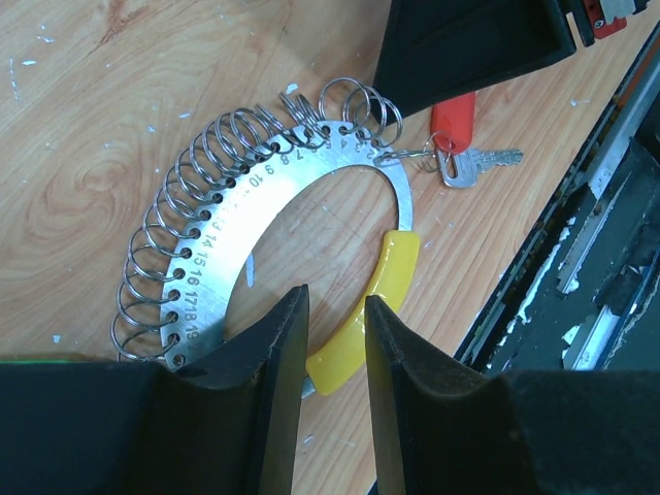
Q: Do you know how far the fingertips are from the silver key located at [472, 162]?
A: 10.7 cm
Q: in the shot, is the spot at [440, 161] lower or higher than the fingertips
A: higher
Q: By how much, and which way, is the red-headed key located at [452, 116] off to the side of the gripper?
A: 5.5 cm to the right
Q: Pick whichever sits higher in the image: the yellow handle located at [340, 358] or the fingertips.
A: the fingertips
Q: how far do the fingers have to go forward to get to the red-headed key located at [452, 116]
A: 9.5 cm
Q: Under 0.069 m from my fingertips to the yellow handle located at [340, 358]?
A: yep
